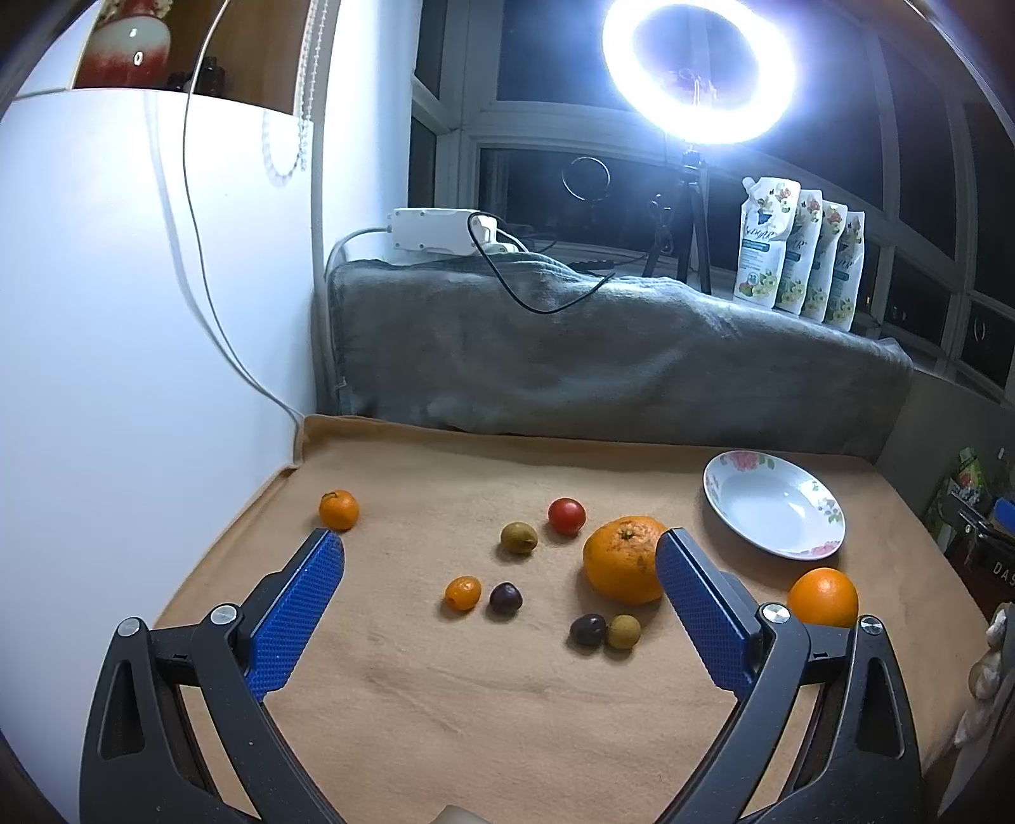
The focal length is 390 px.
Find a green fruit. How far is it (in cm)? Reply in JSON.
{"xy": [519, 537], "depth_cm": 30.4}
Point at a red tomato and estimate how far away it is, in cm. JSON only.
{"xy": [564, 516], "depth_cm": 32.5}
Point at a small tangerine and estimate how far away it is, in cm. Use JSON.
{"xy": [340, 510], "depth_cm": 31.3}
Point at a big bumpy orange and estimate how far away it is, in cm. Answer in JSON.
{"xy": [625, 558], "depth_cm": 24.8}
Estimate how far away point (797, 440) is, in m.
0.41
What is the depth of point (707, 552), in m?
0.31
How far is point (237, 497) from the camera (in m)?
0.30
